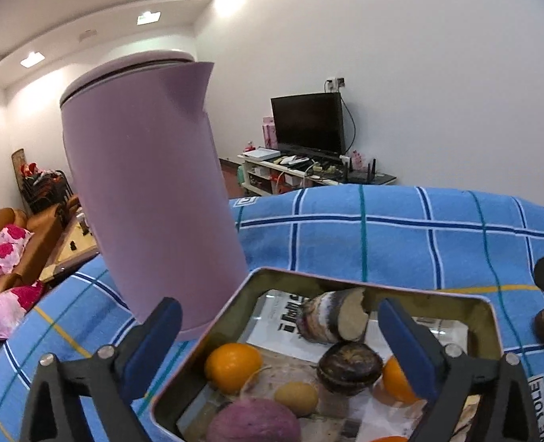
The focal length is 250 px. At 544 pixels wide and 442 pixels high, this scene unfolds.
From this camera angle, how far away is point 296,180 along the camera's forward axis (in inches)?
70.63

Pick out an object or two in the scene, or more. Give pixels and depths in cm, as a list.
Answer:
- cut taro chunk (335,317): 15.3 cm
- open metal tin (425,296): 14.8 cm
- tall purple kettle (146,198): 14.5 cm
- dark brown chestnut-like fruit (350,369): 12.4 cm
- purple round fruit (254,435): 8.0 cm
- small tan fruit (295,397): 11.8 cm

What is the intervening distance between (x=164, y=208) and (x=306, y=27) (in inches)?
81.75

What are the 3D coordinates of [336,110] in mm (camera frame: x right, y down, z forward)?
(426, -746, 1475)

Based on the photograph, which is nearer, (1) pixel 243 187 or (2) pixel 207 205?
(2) pixel 207 205

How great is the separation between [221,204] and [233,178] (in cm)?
311.6

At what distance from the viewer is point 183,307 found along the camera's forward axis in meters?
0.182

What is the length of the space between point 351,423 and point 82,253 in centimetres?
144.2

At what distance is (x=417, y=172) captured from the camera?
4.174 ft

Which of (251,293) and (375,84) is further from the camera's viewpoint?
(375,84)

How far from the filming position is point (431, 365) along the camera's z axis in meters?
0.056

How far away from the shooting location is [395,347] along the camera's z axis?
3.21 inches

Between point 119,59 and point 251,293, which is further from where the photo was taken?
point 251,293

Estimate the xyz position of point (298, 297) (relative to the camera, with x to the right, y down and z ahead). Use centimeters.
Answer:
(2.3, 6.7, 20.5)

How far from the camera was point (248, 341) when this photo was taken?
185 mm

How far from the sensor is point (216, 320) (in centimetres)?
15.3

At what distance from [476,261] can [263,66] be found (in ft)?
8.378

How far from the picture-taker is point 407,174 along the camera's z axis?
1.335m
